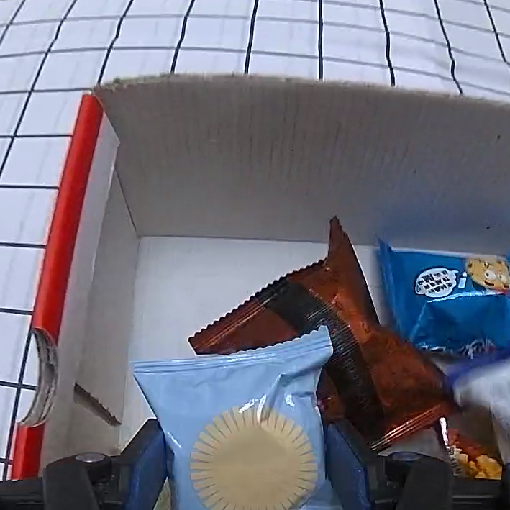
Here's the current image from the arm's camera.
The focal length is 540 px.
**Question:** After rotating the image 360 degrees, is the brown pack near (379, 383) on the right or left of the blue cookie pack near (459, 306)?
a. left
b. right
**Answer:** a

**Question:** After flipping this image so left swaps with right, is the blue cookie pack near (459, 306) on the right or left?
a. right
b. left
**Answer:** b

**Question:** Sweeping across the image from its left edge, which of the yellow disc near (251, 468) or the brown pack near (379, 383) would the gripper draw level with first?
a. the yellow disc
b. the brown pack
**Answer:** a

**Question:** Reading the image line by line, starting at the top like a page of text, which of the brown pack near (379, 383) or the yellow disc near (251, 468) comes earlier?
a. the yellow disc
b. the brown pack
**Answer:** b

